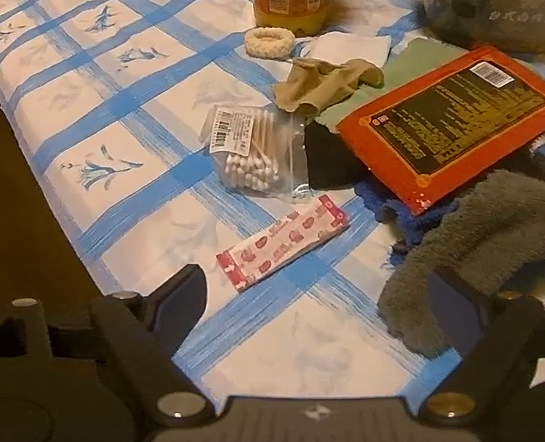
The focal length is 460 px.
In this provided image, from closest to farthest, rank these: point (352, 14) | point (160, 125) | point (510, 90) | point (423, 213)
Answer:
point (423, 213)
point (510, 90)
point (160, 125)
point (352, 14)

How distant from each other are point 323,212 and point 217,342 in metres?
0.116

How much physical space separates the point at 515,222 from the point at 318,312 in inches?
5.18

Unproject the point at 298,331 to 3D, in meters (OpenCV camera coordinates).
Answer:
(0.015, 0.068, 0.276)

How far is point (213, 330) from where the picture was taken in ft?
0.921

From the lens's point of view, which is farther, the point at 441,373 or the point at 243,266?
the point at 243,266

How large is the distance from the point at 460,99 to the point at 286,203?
15.3 cm

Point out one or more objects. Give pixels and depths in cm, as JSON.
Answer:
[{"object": "bed", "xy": [131, 17], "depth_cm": 50.8}]

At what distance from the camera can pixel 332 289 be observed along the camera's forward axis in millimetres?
292

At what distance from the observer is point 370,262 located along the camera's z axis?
30.1cm

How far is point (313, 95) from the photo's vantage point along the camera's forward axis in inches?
14.30

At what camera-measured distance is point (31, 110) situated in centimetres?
41.9

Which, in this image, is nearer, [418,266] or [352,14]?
[418,266]

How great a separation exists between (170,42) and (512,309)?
0.461m

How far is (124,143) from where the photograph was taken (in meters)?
0.382

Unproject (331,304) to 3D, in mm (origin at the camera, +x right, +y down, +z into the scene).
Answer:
(36, 53, 286)

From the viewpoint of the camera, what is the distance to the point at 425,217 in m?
0.283

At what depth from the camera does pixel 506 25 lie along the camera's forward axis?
38.7 centimetres
